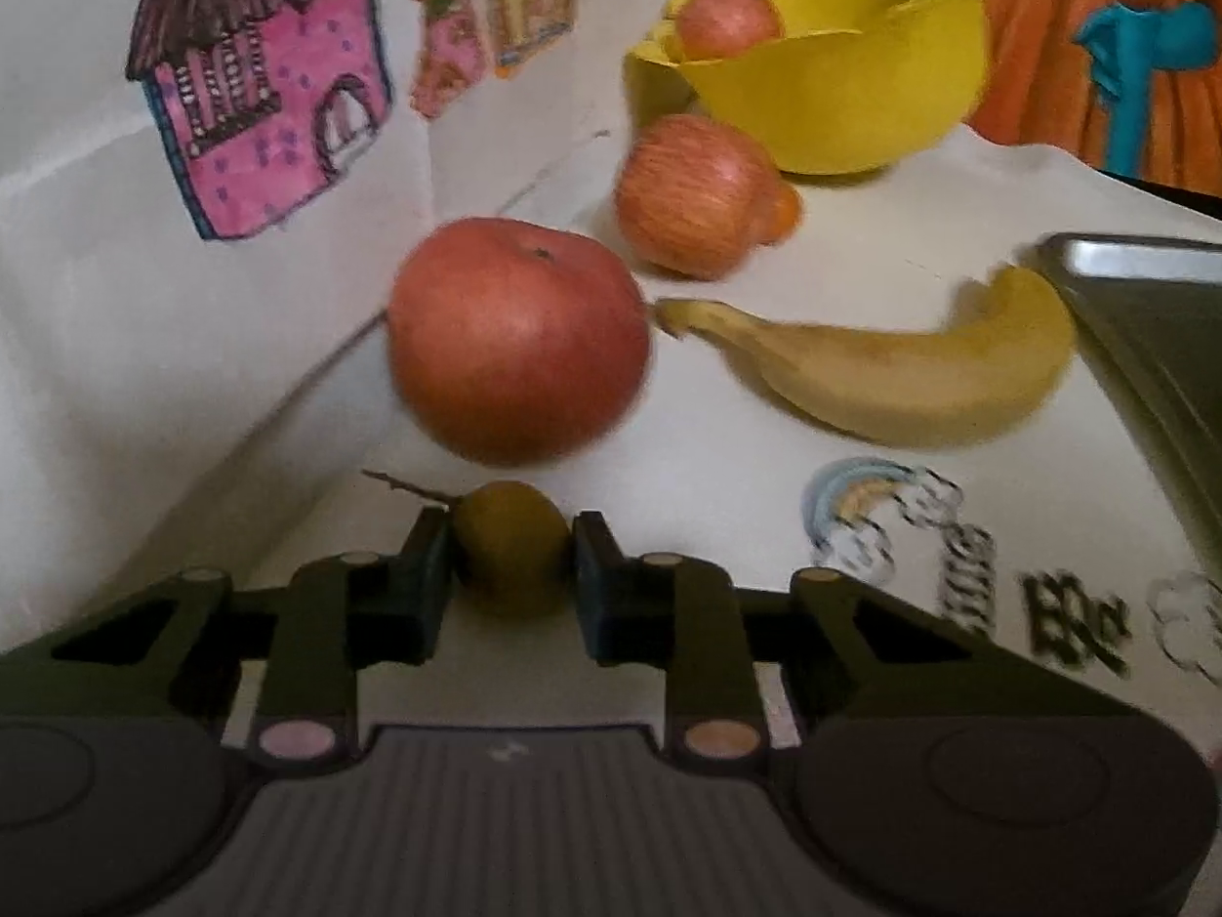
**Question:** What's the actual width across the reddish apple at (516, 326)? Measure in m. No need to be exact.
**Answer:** Approximately 0.07m

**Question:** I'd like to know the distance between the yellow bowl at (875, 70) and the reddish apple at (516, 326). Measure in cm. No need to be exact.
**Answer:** Approximately 23cm

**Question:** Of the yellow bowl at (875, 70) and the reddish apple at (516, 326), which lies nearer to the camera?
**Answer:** The reddish apple

